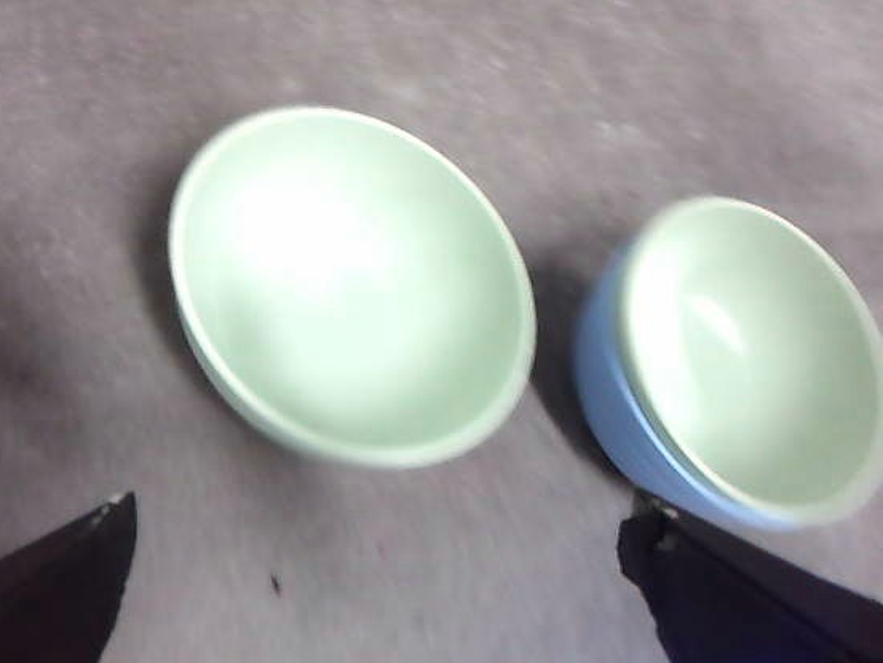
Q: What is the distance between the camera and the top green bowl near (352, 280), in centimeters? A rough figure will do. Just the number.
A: 31
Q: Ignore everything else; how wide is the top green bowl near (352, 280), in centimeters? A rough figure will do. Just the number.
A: 14
